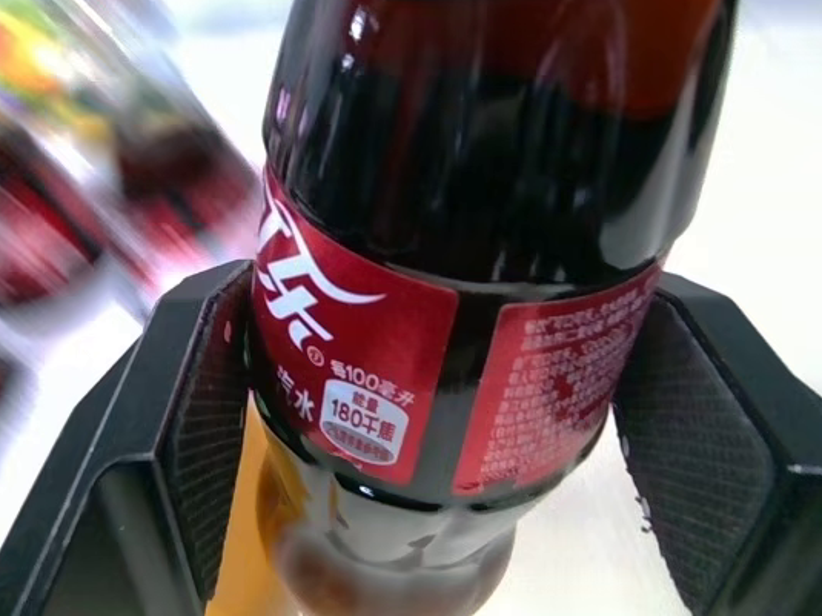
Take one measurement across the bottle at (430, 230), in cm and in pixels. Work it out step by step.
True size ≈ 4.2 cm
Opposite edges: (265, 202), (659, 269)
Size in the image = √((659 - 265)² + (269 - 202)²) = 400 px
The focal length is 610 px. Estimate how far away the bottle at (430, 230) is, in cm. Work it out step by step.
Distance from the camera = focal length × true size / size in the image = 610 × 4.2 / 400 = 6.4 cm
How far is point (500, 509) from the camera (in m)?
0.07
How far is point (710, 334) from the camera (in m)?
0.07
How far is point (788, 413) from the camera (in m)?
0.06
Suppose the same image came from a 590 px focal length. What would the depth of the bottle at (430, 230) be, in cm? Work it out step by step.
Distance from the camera = focal length × true size / size in the image = 590 × 4.2 / 400 = 6.2 cm
